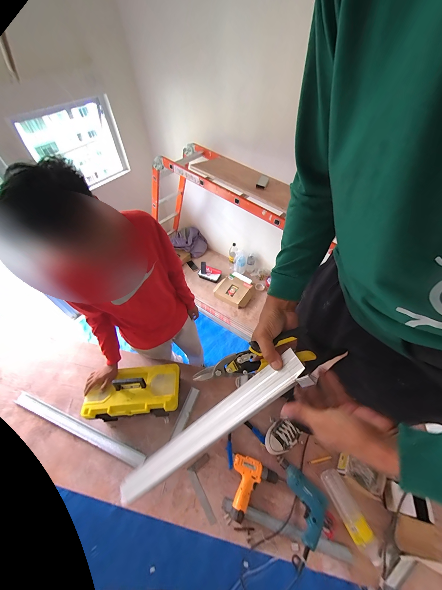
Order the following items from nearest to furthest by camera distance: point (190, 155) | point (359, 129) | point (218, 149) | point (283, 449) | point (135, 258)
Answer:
point (359, 129) → point (135, 258) → point (283, 449) → point (218, 149) → point (190, 155)

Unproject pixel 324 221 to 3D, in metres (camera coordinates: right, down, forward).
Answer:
(0.176, -0.124, 0.366)

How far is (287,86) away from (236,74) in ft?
1.140

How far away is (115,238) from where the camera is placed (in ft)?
2.404

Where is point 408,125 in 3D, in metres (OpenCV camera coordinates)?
(0.142, -0.128, 0.163)

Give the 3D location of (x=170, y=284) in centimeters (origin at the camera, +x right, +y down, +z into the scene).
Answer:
(-24.1, -5.1, 104.0)

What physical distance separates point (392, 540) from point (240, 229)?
200.6 centimetres

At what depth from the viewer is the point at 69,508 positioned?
127.3 centimetres

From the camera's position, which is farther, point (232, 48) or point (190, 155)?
point (190, 155)

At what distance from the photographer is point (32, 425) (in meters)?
1.001

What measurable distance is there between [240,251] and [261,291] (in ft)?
1.475

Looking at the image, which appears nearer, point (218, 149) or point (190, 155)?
point (218, 149)

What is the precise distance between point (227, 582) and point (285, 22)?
120.30 inches

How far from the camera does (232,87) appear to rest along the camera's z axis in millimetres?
1204

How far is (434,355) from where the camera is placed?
0.855ft

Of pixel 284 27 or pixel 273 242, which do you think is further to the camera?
pixel 273 242

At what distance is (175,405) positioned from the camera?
36.14 inches

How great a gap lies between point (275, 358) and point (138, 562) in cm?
164.0

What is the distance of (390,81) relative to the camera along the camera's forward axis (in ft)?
0.557

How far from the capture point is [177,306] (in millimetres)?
1131

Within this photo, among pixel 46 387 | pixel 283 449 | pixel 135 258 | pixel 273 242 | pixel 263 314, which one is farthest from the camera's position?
pixel 273 242

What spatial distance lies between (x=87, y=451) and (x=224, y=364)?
0.955 meters

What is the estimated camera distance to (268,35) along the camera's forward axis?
3.837ft
